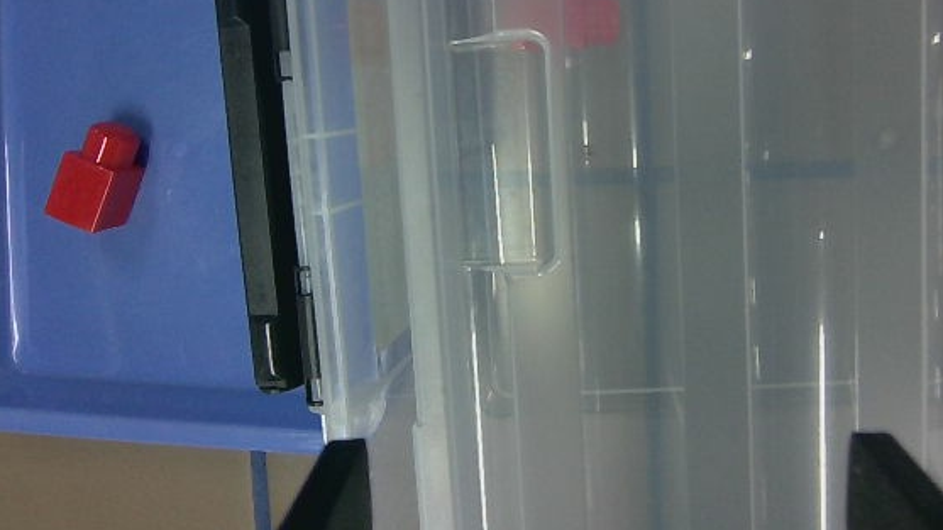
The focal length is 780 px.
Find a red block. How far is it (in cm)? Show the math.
Pixel: (95, 185)
Edge pixels: (82, 227), (116, 124)
Span in pixels = √((116 − 82)² + (227 − 124)²) = 108 px
Physical span ≈ 5.9 cm
Depth = focal length × physical span / span in pixels = 780 × 5.9 / 108 = 42.6 cm
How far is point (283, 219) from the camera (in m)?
0.302
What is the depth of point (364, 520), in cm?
14.3
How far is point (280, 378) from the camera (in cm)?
30.7
